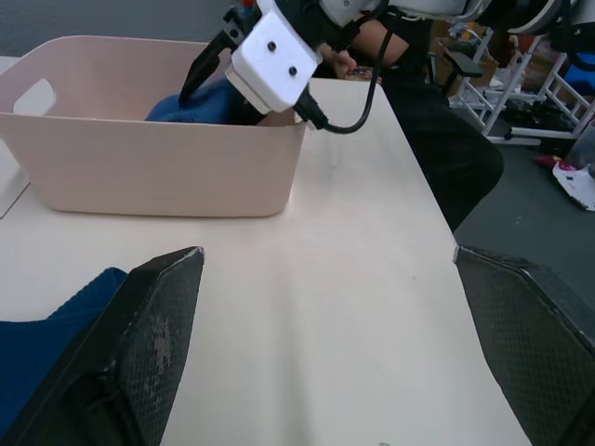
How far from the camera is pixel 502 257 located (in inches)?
3.17

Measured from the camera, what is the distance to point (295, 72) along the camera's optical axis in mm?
205

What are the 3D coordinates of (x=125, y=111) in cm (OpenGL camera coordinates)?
(-17.7, 11.5, -38.0)

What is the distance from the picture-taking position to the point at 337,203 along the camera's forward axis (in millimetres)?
348

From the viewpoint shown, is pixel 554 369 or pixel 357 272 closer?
pixel 554 369

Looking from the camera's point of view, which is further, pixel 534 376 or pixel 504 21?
pixel 504 21

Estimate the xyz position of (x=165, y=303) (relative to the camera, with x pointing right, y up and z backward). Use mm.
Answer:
(-25, -16, -72)

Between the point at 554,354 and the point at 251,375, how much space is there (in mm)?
188

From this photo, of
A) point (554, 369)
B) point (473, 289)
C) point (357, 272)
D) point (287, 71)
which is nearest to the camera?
point (554, 369)

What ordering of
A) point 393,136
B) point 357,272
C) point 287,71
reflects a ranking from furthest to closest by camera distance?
point 393,136 > point 357,272 > point 287,71

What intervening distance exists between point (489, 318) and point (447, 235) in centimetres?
25.8

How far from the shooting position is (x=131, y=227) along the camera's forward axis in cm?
30.4

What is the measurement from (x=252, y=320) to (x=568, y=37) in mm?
319

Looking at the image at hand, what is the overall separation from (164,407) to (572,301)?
77 mm

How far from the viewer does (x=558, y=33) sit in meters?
0.287

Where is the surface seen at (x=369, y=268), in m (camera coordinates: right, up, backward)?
(0.058, -0.036, -0.292)

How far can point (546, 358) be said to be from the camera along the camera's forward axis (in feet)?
0.213

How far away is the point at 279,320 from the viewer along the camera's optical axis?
0.826 feet

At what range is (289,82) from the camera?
0.201 metres

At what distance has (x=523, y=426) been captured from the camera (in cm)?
7.2

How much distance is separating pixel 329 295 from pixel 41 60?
0.992ft

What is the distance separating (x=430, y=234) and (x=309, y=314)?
140mm

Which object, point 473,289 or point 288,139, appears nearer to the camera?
point 473,289
